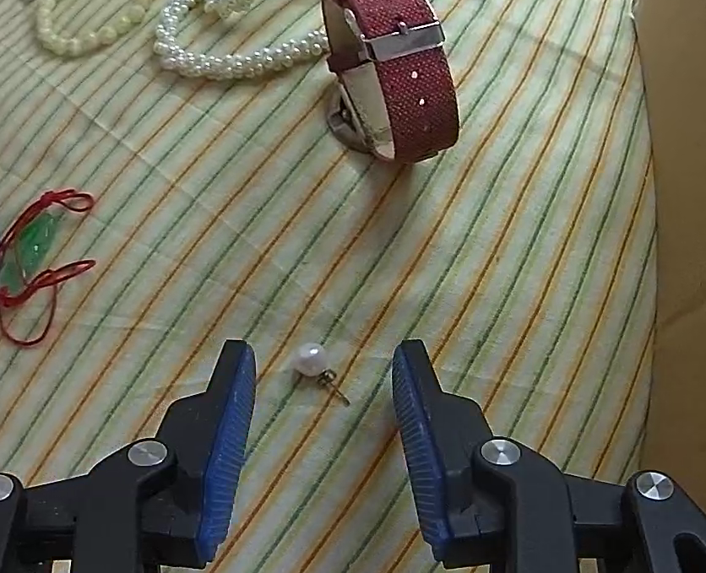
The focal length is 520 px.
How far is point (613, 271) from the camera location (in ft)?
0.47

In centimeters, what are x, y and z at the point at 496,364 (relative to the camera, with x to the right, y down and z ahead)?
(3.9, 2.1, 13.5)

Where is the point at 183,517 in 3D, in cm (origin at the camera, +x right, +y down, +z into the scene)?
(-2.3, 3.4, 6.7)

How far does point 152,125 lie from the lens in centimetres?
15.7

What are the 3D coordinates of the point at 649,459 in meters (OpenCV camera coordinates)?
(0.080, 0.049, 0.119)

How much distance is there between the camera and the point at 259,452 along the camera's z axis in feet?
0.42

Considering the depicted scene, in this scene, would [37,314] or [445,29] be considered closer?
[37,314]

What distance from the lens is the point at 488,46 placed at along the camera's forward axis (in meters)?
0.17

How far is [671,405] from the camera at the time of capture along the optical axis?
114mm

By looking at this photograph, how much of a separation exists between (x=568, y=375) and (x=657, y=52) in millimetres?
117

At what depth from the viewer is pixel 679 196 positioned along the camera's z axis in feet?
0.43

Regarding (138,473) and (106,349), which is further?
(106,349)

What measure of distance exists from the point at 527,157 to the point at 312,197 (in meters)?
0.07

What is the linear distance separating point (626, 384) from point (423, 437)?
7.9 centimetres

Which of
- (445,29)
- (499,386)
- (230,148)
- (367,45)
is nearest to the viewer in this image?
(367,45)

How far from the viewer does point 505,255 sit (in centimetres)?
14.5

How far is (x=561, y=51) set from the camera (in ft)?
0.57

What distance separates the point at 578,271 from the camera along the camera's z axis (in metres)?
0.14

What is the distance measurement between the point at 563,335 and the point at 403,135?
7.1 cm

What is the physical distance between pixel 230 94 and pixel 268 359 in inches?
3.50

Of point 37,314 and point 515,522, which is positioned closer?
point 515,522

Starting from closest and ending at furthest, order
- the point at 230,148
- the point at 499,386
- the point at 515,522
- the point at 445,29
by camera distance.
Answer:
the point at 515,522
the point at 499,386
the point at 230,148
the point at 445,29
